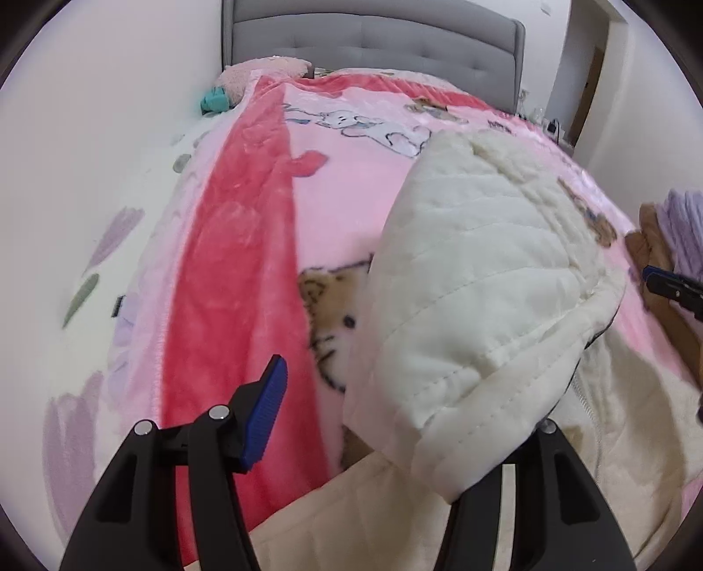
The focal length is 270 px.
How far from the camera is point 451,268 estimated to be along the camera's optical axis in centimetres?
9.1

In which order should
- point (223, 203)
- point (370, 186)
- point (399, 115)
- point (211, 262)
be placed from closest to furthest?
point (211, 262), point (223, 203), point (370, 186), point (399, 115)

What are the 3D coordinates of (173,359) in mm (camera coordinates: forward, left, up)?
(176, 138, -51)

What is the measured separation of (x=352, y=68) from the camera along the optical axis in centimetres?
79.9

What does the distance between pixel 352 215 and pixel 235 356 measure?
0.191 metres

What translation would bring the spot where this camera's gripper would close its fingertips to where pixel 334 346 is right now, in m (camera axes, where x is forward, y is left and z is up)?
(0.066, 0.010, -0.003)

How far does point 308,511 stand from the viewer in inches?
4.14

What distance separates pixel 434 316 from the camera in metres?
0.083

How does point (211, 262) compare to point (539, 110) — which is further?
point (539, 110)

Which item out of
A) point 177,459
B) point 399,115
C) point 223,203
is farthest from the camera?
point 399,115

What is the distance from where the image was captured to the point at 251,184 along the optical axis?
0.322m

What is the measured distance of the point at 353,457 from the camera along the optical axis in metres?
0.150

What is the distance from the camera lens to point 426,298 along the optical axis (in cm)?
8.7

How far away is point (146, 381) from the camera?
0.162 metres

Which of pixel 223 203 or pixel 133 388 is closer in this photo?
pixel 133 388

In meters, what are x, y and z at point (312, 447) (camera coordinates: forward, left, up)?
(0.152, 0.023, -0.098)

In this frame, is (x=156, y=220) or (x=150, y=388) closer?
(x=150, y=388)

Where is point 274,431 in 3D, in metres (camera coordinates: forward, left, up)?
(0.153, 0.048, -0.088)

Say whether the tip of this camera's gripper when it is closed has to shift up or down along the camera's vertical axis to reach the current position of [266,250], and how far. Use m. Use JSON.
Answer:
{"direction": "up", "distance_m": 0.076}

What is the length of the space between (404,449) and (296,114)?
66.1 cm

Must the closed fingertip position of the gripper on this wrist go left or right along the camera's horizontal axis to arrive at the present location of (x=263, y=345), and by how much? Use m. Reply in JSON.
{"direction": "left", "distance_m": 0.060}

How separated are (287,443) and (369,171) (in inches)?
13.79

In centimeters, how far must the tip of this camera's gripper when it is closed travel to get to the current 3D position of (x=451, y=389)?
6.7

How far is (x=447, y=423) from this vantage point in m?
0.065

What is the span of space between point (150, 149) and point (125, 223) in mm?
275

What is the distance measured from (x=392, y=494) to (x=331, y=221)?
25.3cm

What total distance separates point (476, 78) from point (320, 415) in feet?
5.161
